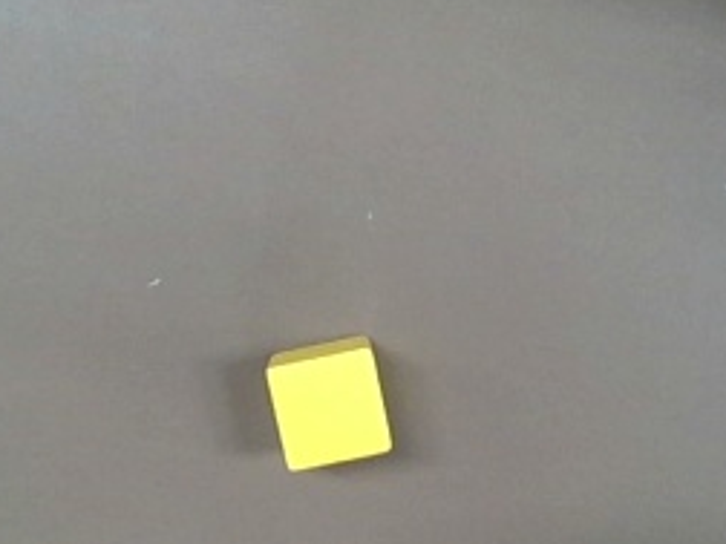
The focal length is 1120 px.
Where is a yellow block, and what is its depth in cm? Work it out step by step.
Pixel: (326, 384)
Edges: (317, 347), (340, 463)
Apparent size = √((340 - 317)² + (463 - 347)²) = 118 px
Physical size ≈ 5.4 cm
Distance = focal length · physical size / apparent size = 1120 · 5.4 / 118 = 51.3 cm
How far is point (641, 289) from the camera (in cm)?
54.7
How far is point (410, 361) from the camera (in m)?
0.556
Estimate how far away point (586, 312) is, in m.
0.550
